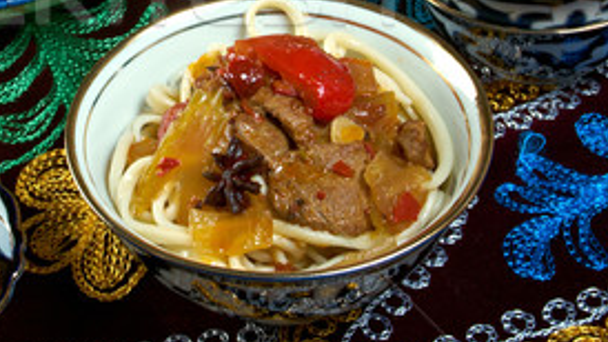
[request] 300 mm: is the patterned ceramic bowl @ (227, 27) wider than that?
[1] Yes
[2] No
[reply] 2
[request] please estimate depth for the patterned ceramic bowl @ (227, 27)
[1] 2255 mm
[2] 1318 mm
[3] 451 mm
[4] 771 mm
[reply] 4
